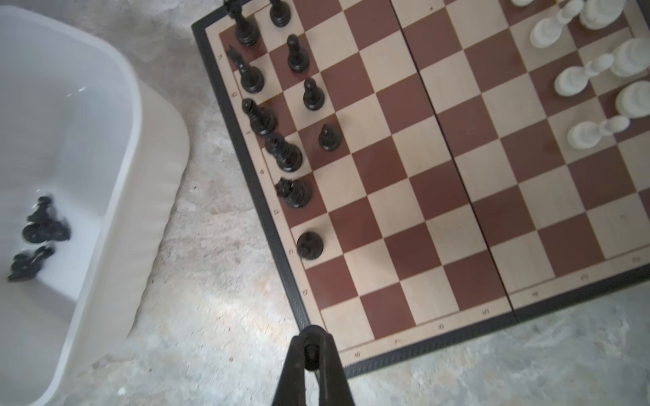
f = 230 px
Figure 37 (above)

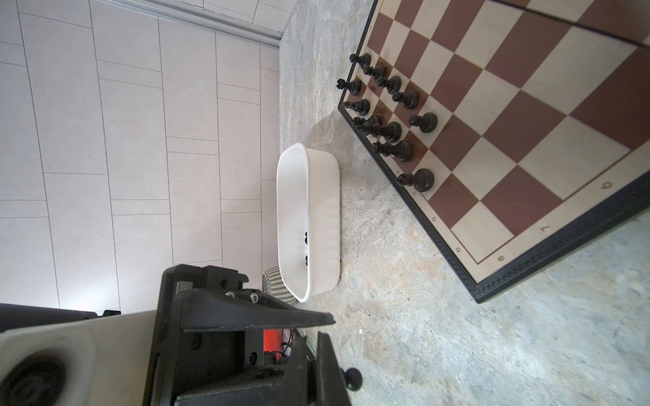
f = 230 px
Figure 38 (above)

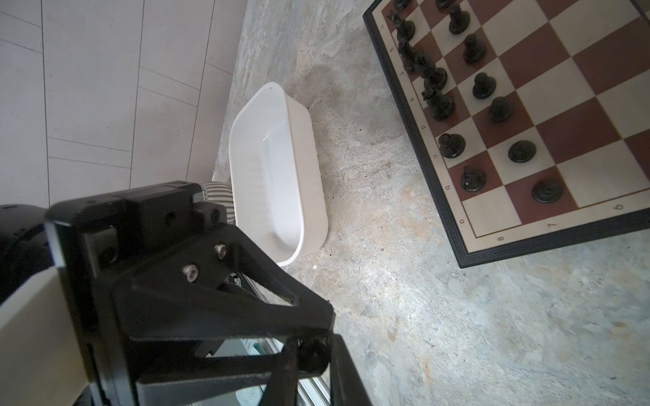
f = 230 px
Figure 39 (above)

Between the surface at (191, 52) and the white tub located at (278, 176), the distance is 0.38 metres.
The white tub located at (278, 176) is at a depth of 0.42 metres.
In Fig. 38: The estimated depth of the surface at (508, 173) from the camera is 0.15 metres.
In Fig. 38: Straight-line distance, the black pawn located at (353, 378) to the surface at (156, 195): 0.70 metres.
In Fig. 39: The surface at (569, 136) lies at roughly 0.16 metres from the camera.
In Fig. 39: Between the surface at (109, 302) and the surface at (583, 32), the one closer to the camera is the surface at (109, 302).
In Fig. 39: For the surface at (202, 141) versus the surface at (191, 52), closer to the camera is the surface at (191, 52).
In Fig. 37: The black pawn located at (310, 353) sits 0.08 metres from the camera.
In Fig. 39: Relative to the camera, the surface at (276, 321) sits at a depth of 0.09 metres.
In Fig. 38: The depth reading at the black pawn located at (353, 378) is 0.11 metres.
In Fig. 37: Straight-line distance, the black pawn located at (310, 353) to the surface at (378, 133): 0.14 metres.
